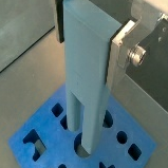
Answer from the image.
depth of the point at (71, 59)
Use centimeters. 14.9 cm, roughly.
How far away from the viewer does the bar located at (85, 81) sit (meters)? 0.148 m from the camera.
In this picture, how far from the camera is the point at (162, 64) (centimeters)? About 39.4 cm.
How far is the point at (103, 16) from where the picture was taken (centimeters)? Around 12.0 cm.
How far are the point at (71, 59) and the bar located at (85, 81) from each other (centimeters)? ~1.9 cm
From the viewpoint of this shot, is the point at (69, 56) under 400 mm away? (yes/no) Yes
